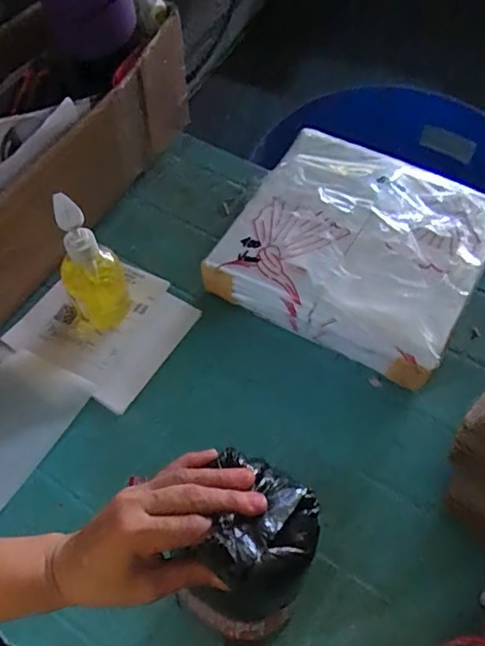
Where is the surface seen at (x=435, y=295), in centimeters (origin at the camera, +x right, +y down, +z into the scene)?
(18.9, -2.6, 54.5)

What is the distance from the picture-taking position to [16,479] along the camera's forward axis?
1.675ft

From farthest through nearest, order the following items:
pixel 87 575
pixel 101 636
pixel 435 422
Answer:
pixel 435 422 → pixel 101 636 → pixel 87 575

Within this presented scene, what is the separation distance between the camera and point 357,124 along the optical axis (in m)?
1.215

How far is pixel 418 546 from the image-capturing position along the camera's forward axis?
46.9 cm

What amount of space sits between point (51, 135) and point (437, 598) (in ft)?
1.836

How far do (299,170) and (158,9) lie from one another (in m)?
0.247

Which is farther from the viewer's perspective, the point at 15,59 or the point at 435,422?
the point at 15,59

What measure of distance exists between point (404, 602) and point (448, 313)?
273 mm

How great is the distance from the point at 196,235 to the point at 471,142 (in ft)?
2.682

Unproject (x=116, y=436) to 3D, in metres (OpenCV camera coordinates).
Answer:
(-0.129, 0.117, 0.536)

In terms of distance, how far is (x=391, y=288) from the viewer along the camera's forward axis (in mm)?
547

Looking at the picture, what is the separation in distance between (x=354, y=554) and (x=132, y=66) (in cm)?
55.1

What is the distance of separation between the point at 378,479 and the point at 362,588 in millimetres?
100

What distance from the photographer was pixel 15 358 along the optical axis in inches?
21.84

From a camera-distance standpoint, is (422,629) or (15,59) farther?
(15,59)

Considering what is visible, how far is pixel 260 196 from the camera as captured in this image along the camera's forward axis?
62.8 centimetres

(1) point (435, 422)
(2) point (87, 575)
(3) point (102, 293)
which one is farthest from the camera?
(3) point (102, 293)

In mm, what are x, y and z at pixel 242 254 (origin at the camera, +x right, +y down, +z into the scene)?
(0, -72, 586)

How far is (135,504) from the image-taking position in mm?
305

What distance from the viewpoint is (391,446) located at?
1.722ft

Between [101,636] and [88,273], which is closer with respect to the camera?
[101,636]

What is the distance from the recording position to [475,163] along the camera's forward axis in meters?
1.244
